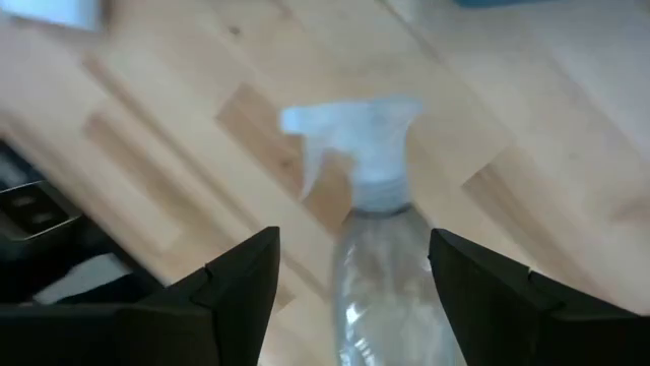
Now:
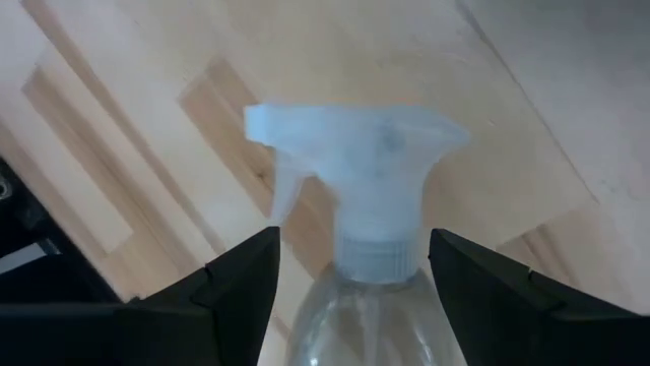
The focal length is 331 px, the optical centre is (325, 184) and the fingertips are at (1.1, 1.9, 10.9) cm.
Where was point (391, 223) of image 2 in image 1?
[388, 168]
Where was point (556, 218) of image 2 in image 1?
[495, 158]
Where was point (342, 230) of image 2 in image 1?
[358, 180]
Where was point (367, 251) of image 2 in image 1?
[376, 189]
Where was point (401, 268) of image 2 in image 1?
[399, 196]
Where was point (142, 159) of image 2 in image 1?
[190, 168]
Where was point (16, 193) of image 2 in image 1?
[79, 217]
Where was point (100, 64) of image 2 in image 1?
[148, 102]
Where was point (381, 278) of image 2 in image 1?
[388, 204]
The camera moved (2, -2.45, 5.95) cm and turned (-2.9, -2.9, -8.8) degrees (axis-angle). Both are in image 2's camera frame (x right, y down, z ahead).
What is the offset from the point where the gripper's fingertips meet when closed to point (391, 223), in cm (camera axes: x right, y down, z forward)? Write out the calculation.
Same point in image 1: (388, 168)
Lens distortion: small
Corrected for the turn = (388, 168) rotated by (2.9, 2.9, 8.8) degrees = (409, 162)
Disparity in y = 162 − 223 = -61 px
Pixels from centre = 162 − 184 = -22 px
Depth = (focal length × move down − pixels from centre × move ahead) / disparity = (331 × (-2.45) − (-22) × 5.95) / (-61) = (-810.95 − (-130.9)) / (-61) = -680.05 / (-61) = 11.1 cm
Right of the camera = (x − centre x) × depth / focal length = (391 − 325) × 11.1 / 331 = 2.2 cm
Down from the camera = (y − centre y) × depth / focal length = (223 − 184) × 11.1 / 331 = 1.3 cm
From the fingertips = (right, down, depth) − fingertips = (2.2, 1.3, 11.1) − (1.1, 1.9, 10.9) = (1.1, -0.6, 0.2) cm
Between the fingers? yes
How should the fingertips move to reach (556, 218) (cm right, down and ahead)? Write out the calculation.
Same point in image 1: (495, 158)
Lens distortion: small
Corrected for the turn = (495, 158) rotated by (2.9, 2.9, 8.8) degrees = (521, 169)
Disparity in y = 169 − 218 = -49 px
Pixels from centre = 169 − 184 = -15 px
Depth = (focal length × move down − pixels from centre × move ahead) / disparity = (331 × (-2.45) − (-15) × 5.95) / (-49) = (-810.95 − (-89.25)) / (-49) = -721.7 / (-49) = 14.7 cm
Right of the camera = (x − centre x) × depth / focal length = (556 − 325) × 14.7 / 331 = 10.3 cm
Down from the camera = (y − centre y) × depth / focal length = (218 − 184) × 14.7 / 331 = 1.5 cm
From the fingertips = (right, down, depth) − fingertips = (10.3, 1.5, 14.7) − (1.1, 1.9, 10.9) = (9.2, -0.4, 3.8) cm
Between the fingers? no
